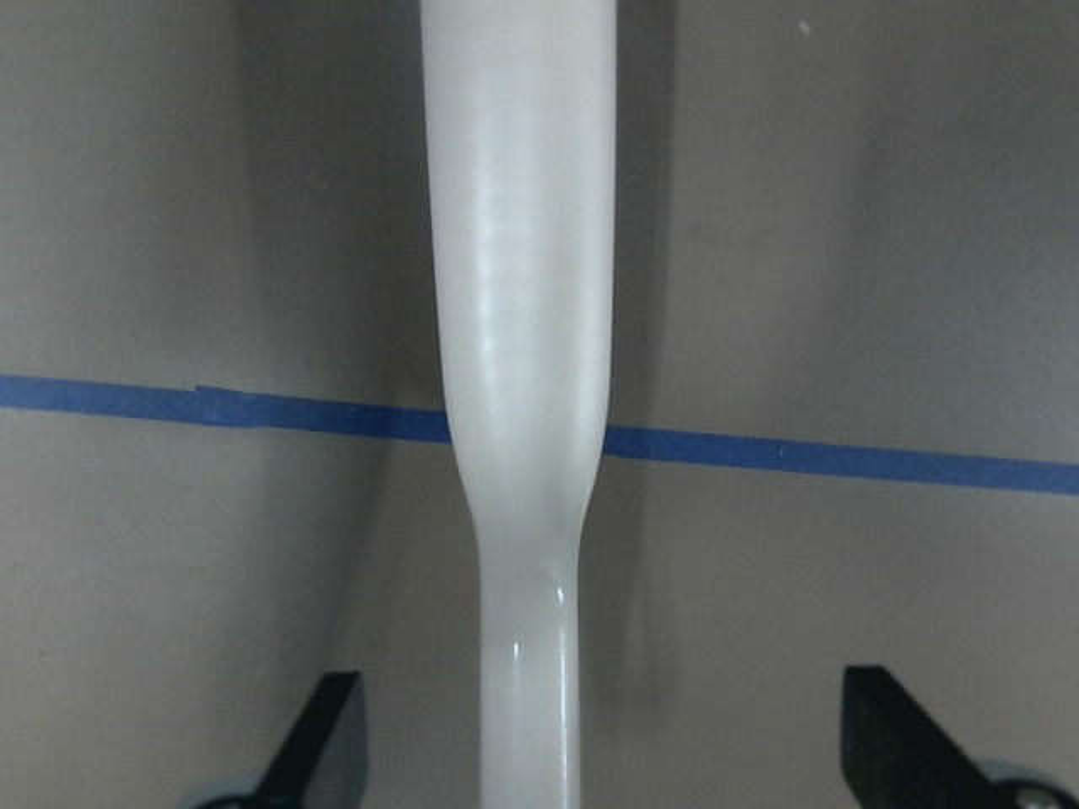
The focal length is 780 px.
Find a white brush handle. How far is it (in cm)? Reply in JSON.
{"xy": [518, 71], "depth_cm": 14.9}
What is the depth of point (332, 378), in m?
0.224
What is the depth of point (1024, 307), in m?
0.225
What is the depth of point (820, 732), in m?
0.264
